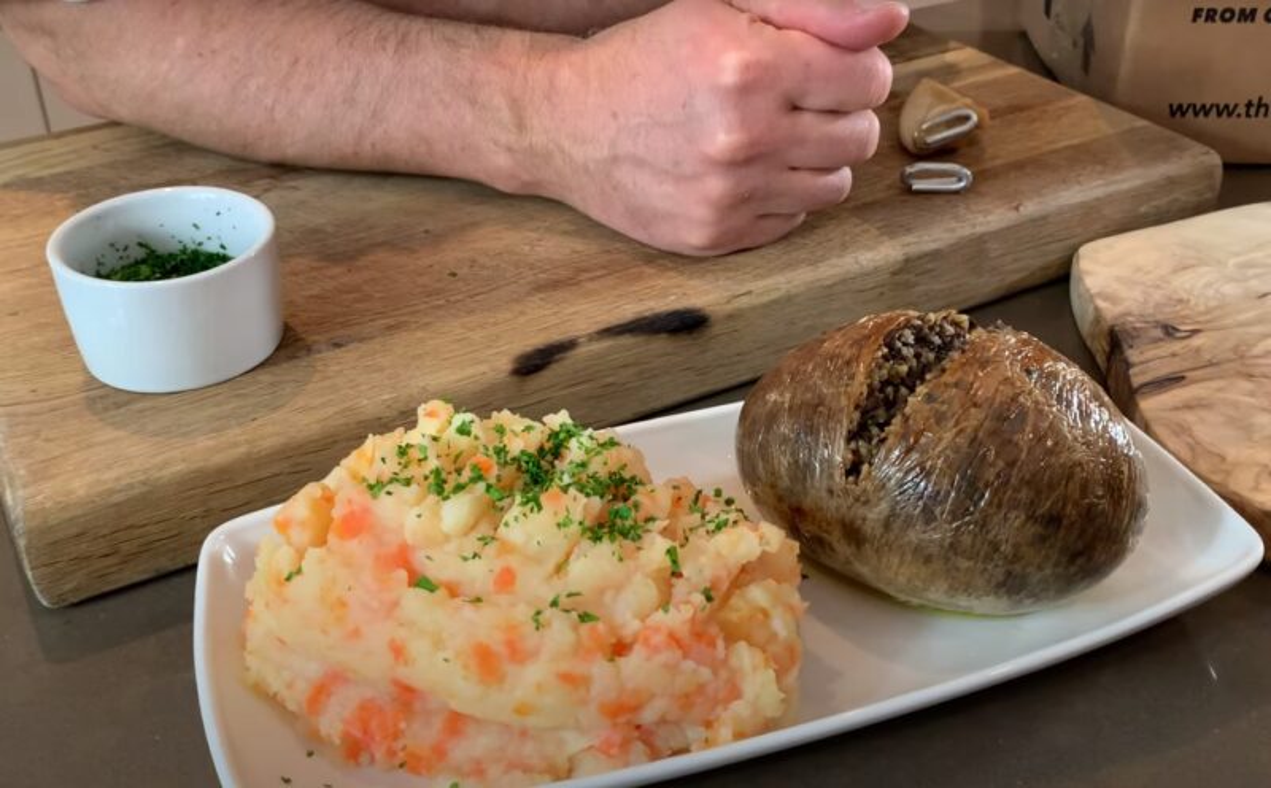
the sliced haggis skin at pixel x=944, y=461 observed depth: 545 millimetres
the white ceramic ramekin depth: 620 millimetres
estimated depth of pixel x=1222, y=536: 575 millimetres
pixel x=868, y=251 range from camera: 705 millimetres
